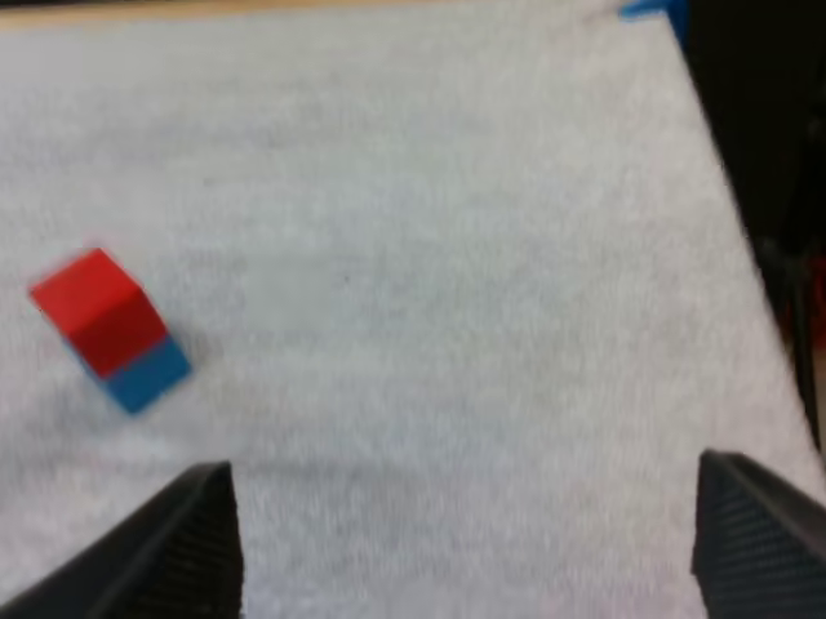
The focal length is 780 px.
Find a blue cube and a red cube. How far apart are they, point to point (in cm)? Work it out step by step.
Blue cube: at (146, 374), depth: about 40.6 cm
Red cube: at (96, 306), depth: about 36.8 cm
Difference across the image: about 3.6 cm
Depth difference = 40.6 - 36.8 = 3.8 cm
Distance = sqrt(difference across the image^2 + depth difference^2) = sqrt(3.6^2 + 3.8^2) = 5.2 cm
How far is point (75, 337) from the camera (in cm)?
36.2
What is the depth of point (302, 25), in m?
0.698
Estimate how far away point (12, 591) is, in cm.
35.5
